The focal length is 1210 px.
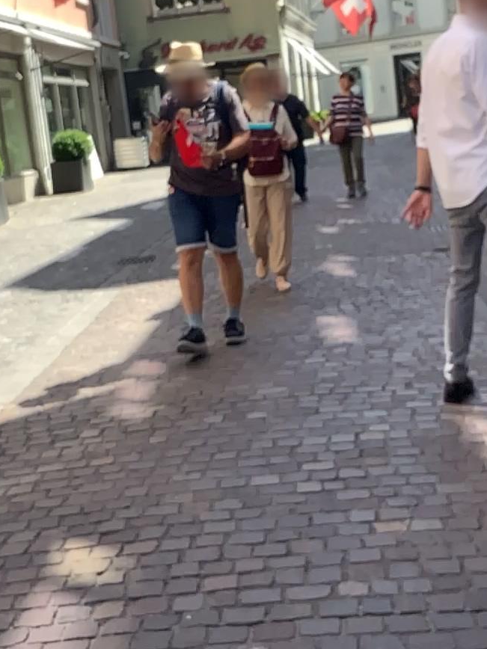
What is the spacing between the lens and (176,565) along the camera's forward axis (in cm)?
348

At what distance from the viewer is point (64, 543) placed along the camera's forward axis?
3.77m

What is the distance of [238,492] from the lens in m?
4.11

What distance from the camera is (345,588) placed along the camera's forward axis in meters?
3.20
